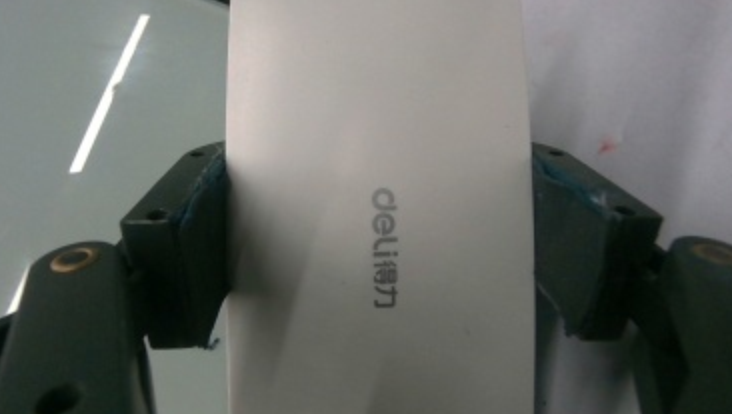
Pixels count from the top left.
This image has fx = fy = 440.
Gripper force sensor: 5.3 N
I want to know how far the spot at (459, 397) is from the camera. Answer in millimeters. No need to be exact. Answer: 89
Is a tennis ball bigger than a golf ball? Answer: Yes, a tennis ball is bigger than a golf ball.
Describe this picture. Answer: A close-up shows a smooth, off-white rectangular object with grey printing on it, held between two dark gripper jaws.
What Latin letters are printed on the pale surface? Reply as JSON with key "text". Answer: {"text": "deli"}
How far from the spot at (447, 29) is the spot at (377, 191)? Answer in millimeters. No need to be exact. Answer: 36
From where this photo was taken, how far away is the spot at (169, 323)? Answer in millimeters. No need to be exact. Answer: 74
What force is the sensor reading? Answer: The force sensor reads 5.3 N.
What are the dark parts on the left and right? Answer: They are the two jaws of a gripper.
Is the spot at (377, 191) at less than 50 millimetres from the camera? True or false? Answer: false
